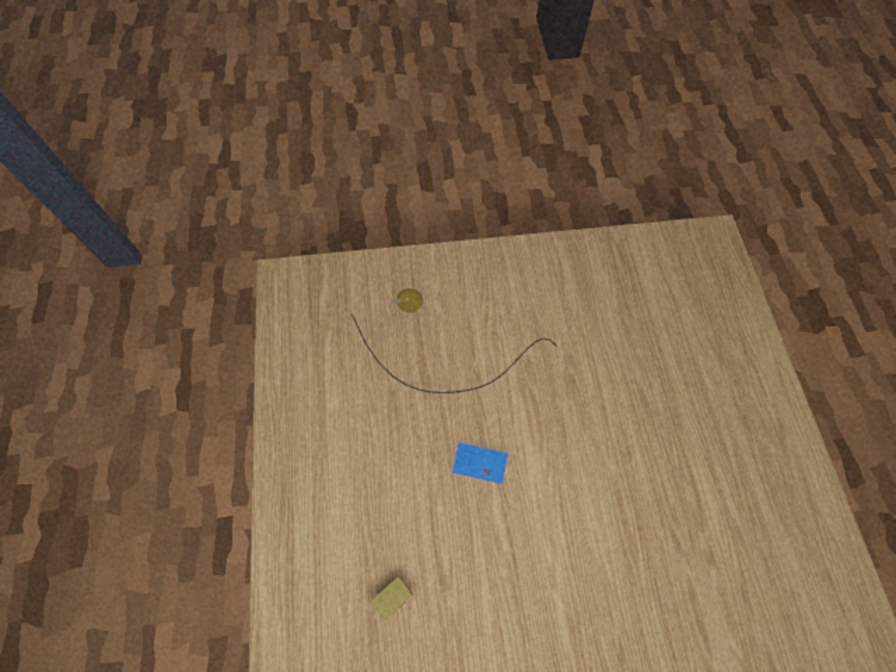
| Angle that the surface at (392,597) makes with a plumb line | 90° |
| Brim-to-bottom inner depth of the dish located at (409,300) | 0.8 centimetres |
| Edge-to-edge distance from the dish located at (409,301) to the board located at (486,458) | 26.5 centimetres |
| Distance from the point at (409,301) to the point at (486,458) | 33.6 centimetres |
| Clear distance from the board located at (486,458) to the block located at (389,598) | 18.2 centimetres |
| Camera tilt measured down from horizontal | 65° |
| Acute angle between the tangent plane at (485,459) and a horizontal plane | 0° |
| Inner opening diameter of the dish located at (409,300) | 4.9 centimetres |
